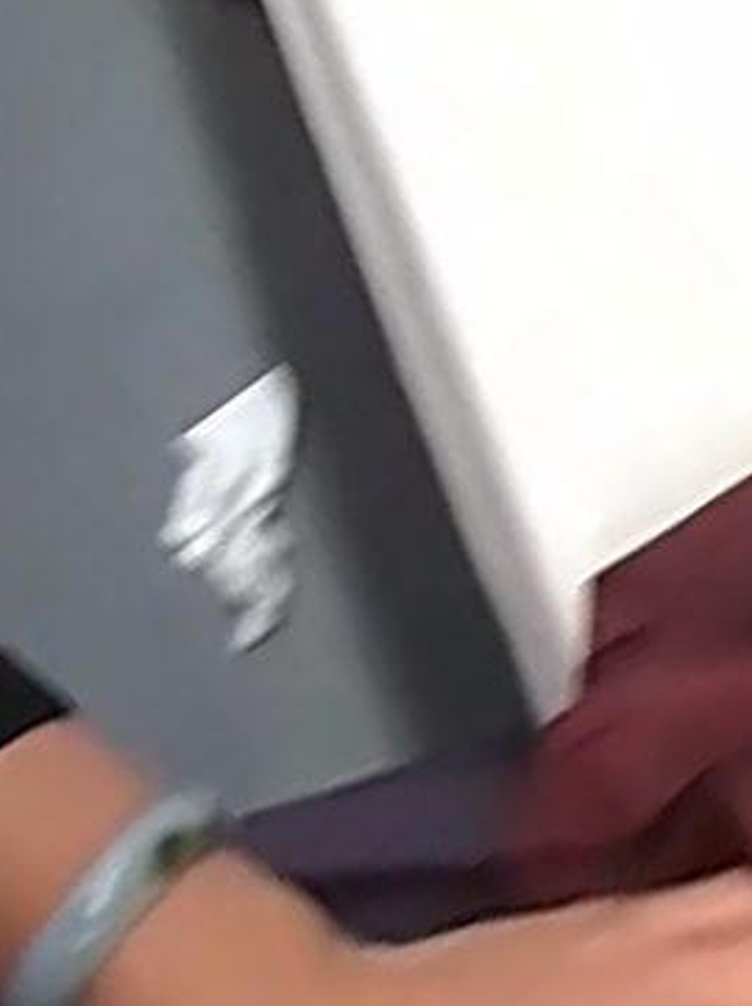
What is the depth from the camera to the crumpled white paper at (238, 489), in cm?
122.7
